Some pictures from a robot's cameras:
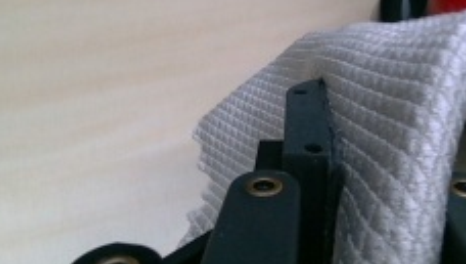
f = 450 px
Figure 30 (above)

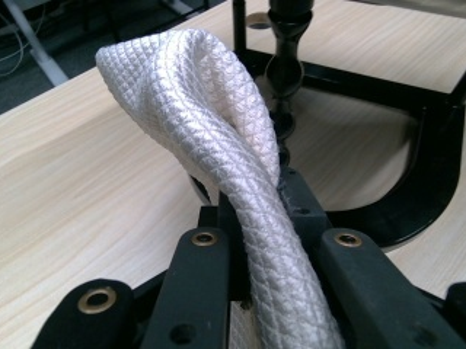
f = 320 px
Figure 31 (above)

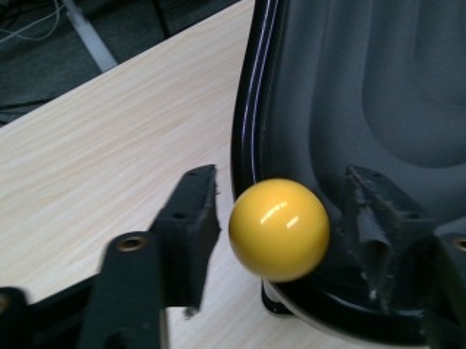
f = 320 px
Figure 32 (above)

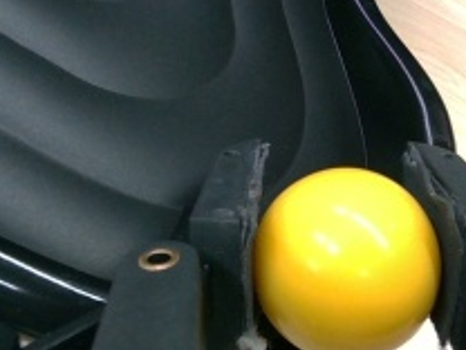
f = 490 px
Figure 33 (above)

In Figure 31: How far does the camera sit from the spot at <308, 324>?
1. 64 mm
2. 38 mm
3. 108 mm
1.
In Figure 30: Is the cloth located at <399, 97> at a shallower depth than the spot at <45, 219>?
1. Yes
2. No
1.
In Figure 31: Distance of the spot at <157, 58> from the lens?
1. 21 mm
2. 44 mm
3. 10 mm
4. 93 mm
4.
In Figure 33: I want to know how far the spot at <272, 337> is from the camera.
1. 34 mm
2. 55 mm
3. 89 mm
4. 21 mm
3.
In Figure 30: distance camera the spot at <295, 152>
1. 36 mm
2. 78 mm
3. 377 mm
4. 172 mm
2.
